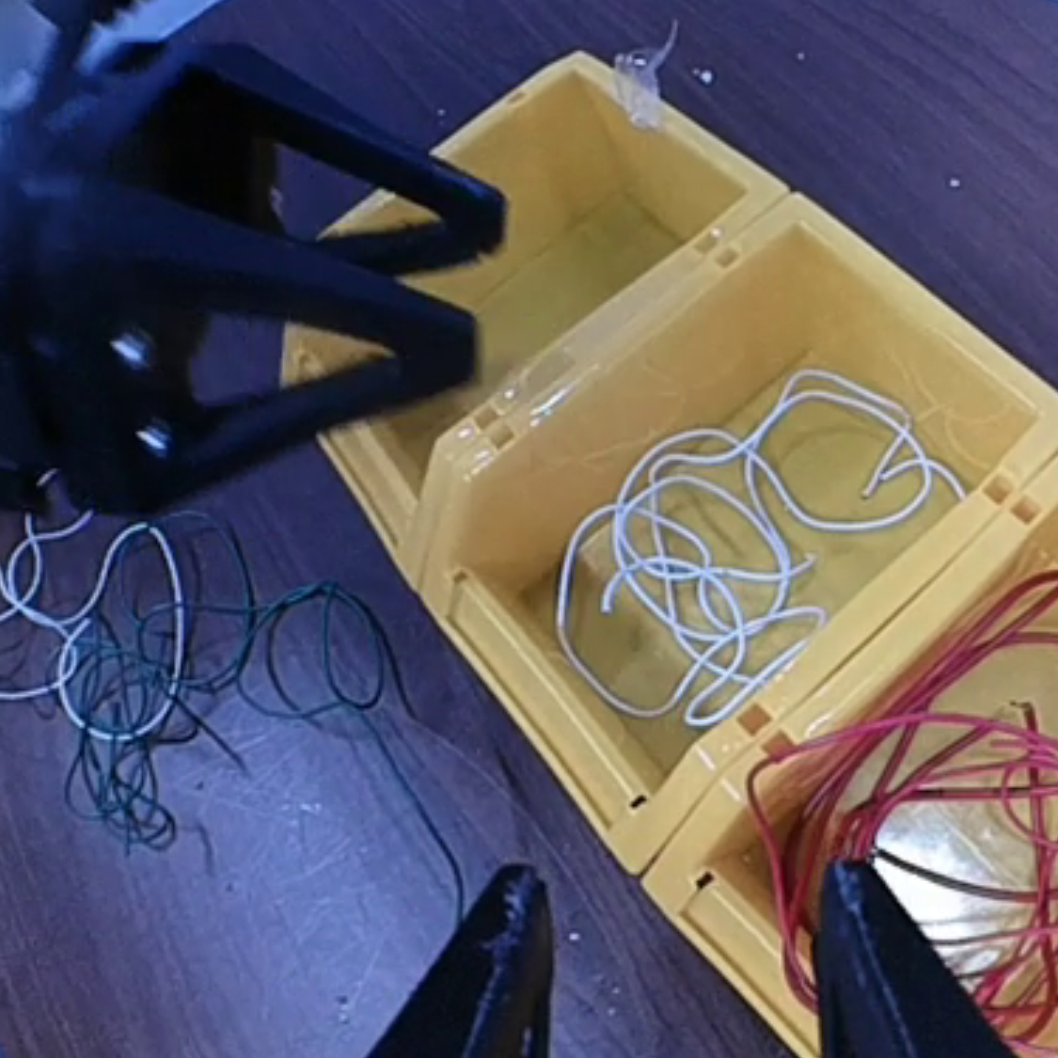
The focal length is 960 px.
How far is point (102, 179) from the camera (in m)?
0.143
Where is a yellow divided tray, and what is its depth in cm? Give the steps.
Location: (788, 297)
Endpoints: (502, 698), (915, 285)
Span in the image = √((915 - 502)² + (698 - 285)²) = 584 px
Physical span ≈ 18.0 cm
Distance = focal length · physical span / span in the image = 960 · 18.0 / 584 = 29.6 cm
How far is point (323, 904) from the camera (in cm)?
29.4
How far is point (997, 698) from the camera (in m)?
0.286
